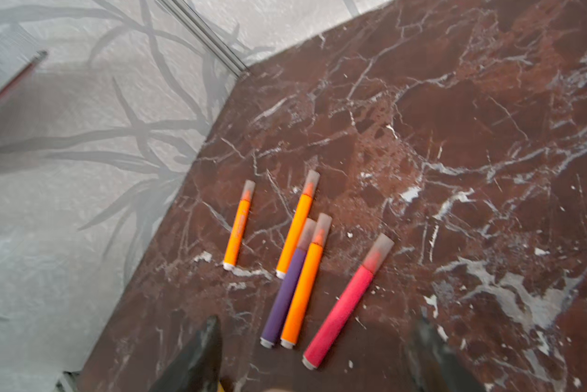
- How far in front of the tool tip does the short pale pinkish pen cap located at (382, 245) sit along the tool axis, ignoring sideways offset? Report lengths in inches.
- around 6.8 in
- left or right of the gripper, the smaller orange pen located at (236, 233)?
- left
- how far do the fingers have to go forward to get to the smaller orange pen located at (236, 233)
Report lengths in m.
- around 0.298 m
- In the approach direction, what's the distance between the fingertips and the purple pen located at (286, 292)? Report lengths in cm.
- around 18.2 cm
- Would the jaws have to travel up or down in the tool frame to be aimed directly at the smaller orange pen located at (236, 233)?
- down
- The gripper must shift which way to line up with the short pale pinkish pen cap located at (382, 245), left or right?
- right
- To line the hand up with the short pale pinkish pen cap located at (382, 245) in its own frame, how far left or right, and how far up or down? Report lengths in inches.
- 2.9 in right and 5.0 in down
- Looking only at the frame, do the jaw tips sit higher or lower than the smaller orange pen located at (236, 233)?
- lower
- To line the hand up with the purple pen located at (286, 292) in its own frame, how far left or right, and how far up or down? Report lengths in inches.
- 0.9 in left and 7.8 in down
